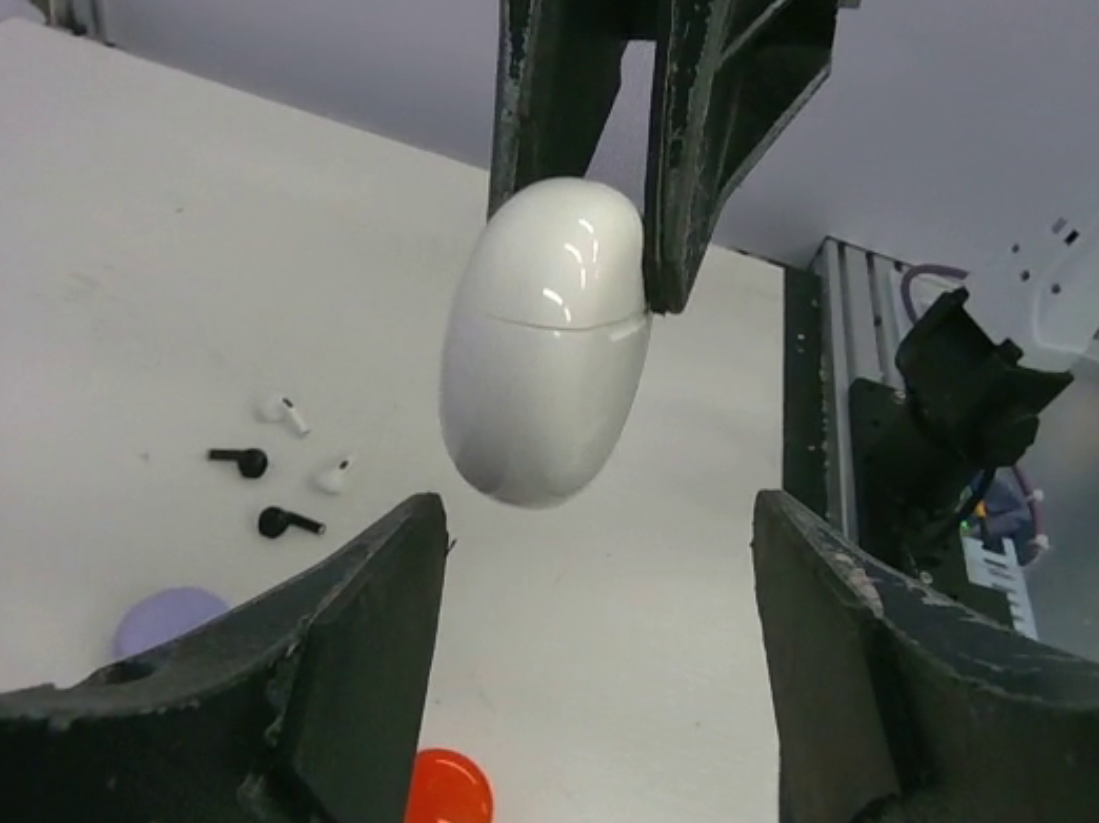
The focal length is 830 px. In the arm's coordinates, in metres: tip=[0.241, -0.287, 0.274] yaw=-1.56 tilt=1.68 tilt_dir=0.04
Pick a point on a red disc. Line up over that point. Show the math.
Red disc: at (449, 821)
Spot straight below the gripper: (595, 506)
Offset right in the image ≈ -0.006 m
Offset up in the image ≈ 0.027 m (measured parallel to the ground, though from here the point appears below the landing spot)
Image right, in the arm's axes = (cos(yaw), sin(yaw)) = (cos(-1.56), sin(-1.56)) = (0.011, -1.000)
Image up, in the arm's axes = (-sin(yaw), cos(yaw)) = (1.000, 0.011)
Move = offset right × image right + offset up × image up = -0.006 × (0.011, -1.000) + 0.027 × (1.000, 0.011) = (0.027, 0.006) m
New position = tip + move = (0.241, -0.287) + (0.027, 0.006) = (0.268, -0.281) m
Distance to move = √(0.027² + 0.006²) = 0.028 m
Already lined up (within 0.02 m)? 0.028 ≥ 0.02, so no
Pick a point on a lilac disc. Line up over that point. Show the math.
Lilac disc: at (163, 617)
Spot straight below the gripper: (595, 506)
Offset right in the image ≈ -0.142 m
Offset up in the image ≈ 0.100 m (measured parallel to the ground, though from here the point appears below the landing spot)
Image right, in the arm's axes = (cos(yaw), sin(yaw)) = (cos(-1.56), sin(-1.56)) = (0.011, -1.000)
Image up, in the arm's axes = (-sin(yaw), cos(yaw)) = (1.000, 0.011)
Move = offset right × image right + offset up × image up = -0.142 × (0.011, -1.000) + 0.100 × (1.000, 0.011) = (0.098, 0.143) m
New position = tip + move = (0.241, -0.287) + (0.098, 0.143) = (0.339, -0.144) m
Distance to move = √(0.098² + 0.143²) = 0.173 m
Already lined up (within 0.02 m)? 0.173 ≥ 0.02, so no
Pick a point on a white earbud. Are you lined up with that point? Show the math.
White earbud: at (274, 411)
Spot straight below the gripper: (595, 506)
Offset right in the image ≈ -0.133 m
Offset up in the image ≈ 0.243 m
Image right, in the arm's axes = (cos(yaw), sin(yaw)) = (cos(-1.56), sin(-1.56)) = (0.011, -1.000)
Image up, in the arm's axes = (-sin(yaw), cos(yaw)) = (1.000, 0.011)
Move = offset right × image right + offset up × image up = -0.133 × (0.011, -1.000) + 0.243 × (1.000, 0.011) = (0.242, 0.136) m
New position = tip + move = (0.241, -0.287) + (0.242, 0.136) = (0.483, -0.151) m
Distance to move = √(0.242² + 0.136²) = 0.278 m
Lined up (within 0.02 m)? 0.278 ≥ 0.02, so no
